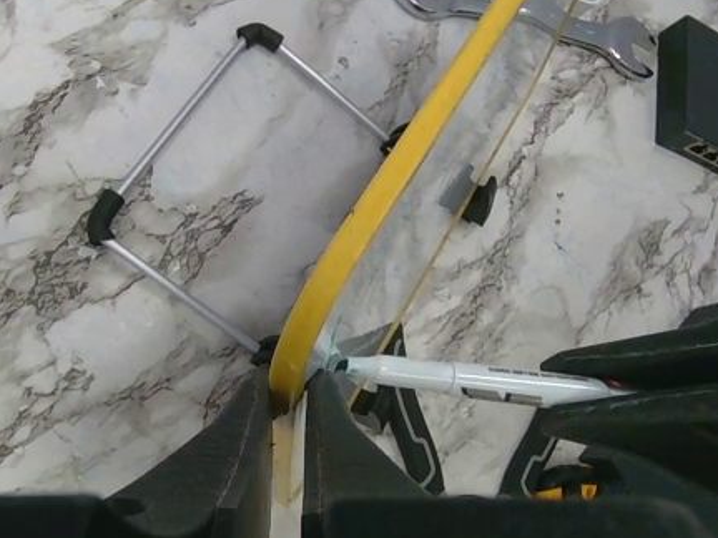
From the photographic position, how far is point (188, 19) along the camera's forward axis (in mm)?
343

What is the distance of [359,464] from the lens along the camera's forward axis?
9.0cm

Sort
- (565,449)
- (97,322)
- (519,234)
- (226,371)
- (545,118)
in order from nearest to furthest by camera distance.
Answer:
(97,322) → (226,371) → (565,449) → (519,234) → (545,118)

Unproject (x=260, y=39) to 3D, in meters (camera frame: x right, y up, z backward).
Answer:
(-0.054, 0.124, -0.355)

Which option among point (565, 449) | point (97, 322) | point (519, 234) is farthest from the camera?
point (519, 234)

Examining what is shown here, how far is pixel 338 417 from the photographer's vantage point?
0.365ft

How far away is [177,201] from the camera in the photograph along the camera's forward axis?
1.036ft

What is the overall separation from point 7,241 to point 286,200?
5.33 inches

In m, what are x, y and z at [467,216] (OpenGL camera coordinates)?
(0.064, 0.030, -0.390)

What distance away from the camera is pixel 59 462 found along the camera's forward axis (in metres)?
0.264

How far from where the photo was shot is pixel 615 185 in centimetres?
46.1

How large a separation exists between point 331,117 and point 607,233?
0.207m

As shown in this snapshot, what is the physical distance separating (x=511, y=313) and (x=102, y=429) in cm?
23.9

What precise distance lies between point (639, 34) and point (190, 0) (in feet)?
1.118

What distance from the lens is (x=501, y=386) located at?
17.9cm

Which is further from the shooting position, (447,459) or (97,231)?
(447,459)

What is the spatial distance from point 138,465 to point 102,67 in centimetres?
19.1

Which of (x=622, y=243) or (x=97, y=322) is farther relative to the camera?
(x=622, y=243)

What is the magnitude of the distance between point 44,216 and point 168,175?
6.2cm

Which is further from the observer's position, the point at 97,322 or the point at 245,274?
the point at 245,274

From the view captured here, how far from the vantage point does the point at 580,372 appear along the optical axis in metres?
0.190

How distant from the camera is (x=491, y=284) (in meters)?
0.391

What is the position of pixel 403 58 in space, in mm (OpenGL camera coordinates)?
(26, 127, -402)
